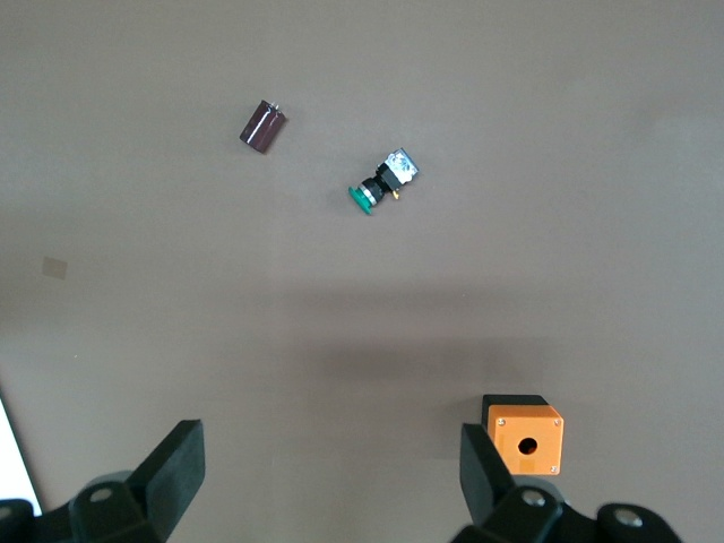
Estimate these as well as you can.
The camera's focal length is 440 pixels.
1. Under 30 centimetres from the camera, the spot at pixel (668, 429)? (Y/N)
N
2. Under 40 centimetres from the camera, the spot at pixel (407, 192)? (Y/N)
N
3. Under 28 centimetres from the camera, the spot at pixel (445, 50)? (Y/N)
N
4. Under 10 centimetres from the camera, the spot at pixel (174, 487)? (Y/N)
N
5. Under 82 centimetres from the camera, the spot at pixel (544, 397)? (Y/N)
Y
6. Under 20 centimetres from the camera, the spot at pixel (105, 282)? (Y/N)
N
